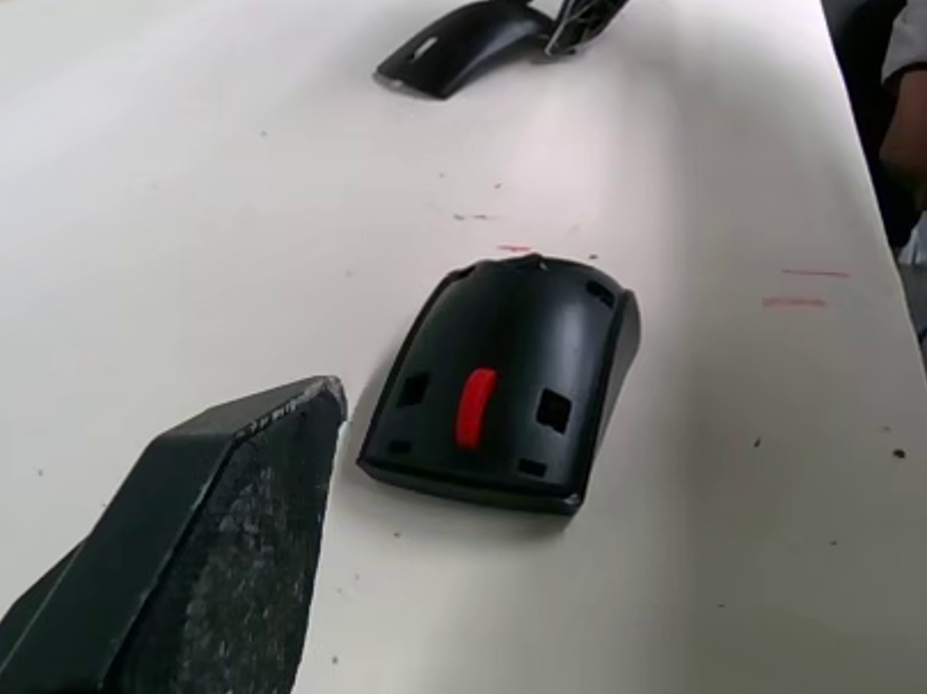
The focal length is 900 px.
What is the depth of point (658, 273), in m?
0.312
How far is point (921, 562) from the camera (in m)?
0.206
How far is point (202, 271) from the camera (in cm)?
31.6
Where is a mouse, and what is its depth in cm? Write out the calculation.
Pixel: (511, 367)
Edges: (403, 344), (610, 419)
Apparent span = sqrt((610 - 403)^2 + (419 - 344)^2) = 220 px
Actual span ≈ 6.0 cm
Depth = focal length * actual span / apparent span = 900 * 6.0 / 220 = 24.5 cm
